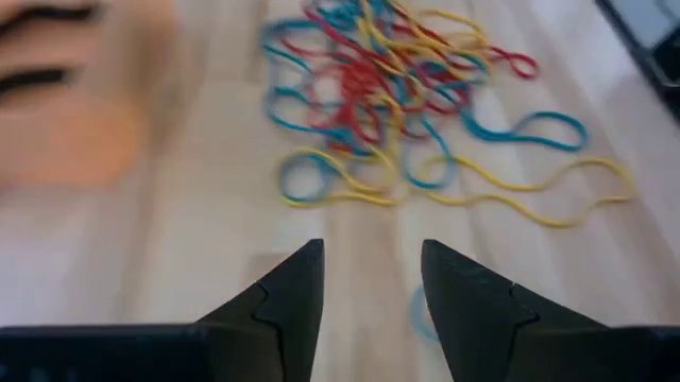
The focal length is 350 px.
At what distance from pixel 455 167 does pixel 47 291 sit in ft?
0.771

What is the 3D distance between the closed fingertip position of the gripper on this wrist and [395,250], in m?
0.087

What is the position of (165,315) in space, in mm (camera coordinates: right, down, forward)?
(-86, 59, 166)

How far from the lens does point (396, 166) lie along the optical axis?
0.220 meters

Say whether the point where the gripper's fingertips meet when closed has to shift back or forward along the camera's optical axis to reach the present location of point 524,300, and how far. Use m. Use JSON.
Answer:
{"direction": "back", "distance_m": 0.043}

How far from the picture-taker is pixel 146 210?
0.192 m

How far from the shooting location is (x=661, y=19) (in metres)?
0.324

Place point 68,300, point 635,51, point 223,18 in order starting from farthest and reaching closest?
point 635,51 → point 223,18 → point 68,300

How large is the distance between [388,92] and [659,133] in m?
0.208

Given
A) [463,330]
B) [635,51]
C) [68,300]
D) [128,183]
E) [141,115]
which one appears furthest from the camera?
[635,51]

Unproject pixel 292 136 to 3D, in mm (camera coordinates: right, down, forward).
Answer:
(-33, -38, 225)

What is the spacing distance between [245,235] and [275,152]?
2.28 inches

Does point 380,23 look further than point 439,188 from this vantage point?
Yes

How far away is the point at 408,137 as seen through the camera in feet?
0.760

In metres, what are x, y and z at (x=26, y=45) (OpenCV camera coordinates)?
(-0.224, -0.106, 0.242)

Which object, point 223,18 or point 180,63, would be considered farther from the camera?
point 223,18

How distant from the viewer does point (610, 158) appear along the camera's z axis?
0.241 meters

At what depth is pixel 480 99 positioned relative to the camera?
25.7cm

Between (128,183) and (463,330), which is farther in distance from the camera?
(128,183)

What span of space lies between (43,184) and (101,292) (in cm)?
7.9

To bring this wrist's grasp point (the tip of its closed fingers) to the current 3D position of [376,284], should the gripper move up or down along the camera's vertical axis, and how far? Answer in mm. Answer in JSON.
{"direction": "down", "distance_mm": 29}

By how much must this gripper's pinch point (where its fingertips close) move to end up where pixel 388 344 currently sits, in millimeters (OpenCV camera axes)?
(12, 55, 59)

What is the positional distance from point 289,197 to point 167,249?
0.071 metres

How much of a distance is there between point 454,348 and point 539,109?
0.775ft

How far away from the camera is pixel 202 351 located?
0.035 meters

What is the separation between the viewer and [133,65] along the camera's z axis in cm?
24.4

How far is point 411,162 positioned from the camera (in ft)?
0.732
